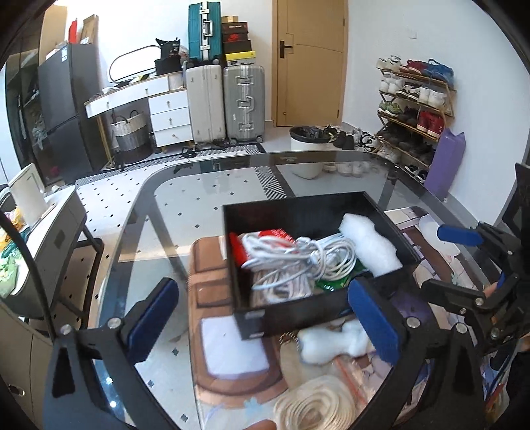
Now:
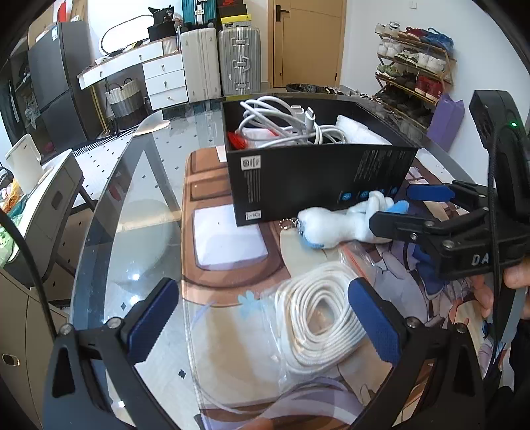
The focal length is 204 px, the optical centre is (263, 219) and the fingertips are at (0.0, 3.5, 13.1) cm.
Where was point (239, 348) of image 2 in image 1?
out of view
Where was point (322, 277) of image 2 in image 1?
[315, 393]
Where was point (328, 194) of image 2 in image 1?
[326, 311]
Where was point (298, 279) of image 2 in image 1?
[294, 395]
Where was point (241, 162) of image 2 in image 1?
[246, 314]
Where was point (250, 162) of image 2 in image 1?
[255, 314]
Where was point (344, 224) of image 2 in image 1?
[338, 344]
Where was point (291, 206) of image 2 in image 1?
[291, 324]
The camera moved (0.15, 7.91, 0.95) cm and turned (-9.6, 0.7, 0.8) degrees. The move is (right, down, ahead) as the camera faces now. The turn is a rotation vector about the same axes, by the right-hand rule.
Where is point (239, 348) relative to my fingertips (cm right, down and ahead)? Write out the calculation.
In image 1: out of view, so can't triangulate
Estimated depth ≈ 11.2 cm
Right of the camera ≈ -1.6 cm
Down from the camera ≈ 8.3 cm
From the fingertips = (right, down, depth) - fingertips = (-1.6, 8.3, 11.2) - (0.0, 3.5, 13.1) = (-1.6, 4.8, -1.9) cm
Between the fingers? no
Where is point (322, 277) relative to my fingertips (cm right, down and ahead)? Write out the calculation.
In image 1: (315, 393)
Lens distortion: too large to triangulate
Estimated depth ≈ 12.7 cm
Right of the camera ≈ 3.9 cm
Down from the camera ≈ 3.8 cm
From the fingertips = (right, down, depth) - fingertips = (3.9, 3.8, 12.7) - (0.0, 3.5, 13.1) = (3.9, 0.3, -0.4) cm
Between the fingers? maybe
